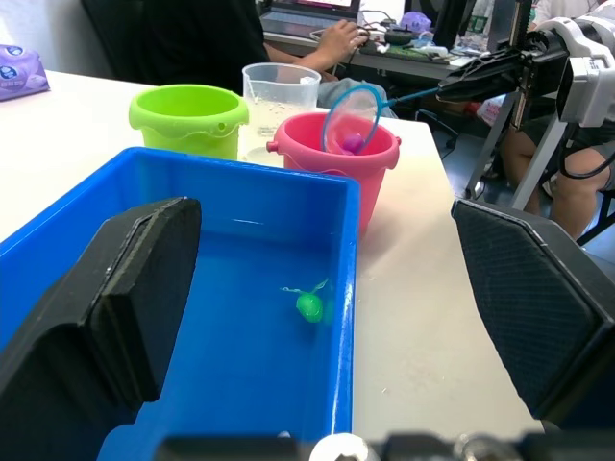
For the log: distance between the surface at 401,392 and the green fish located at 309,305? Answer: 79mm
Quick one: depth of the surface at 345,303? Answer: 194mm
What's the range from the camera to the green fish located at 309,305? Answer: 256mm
Roughly how far is the surface at 345,303 from the surface at 592,64 in the actual scene? Answer: 263mm
Estimate how far from the lens the surface at 83,22 is. Answer: 851mm
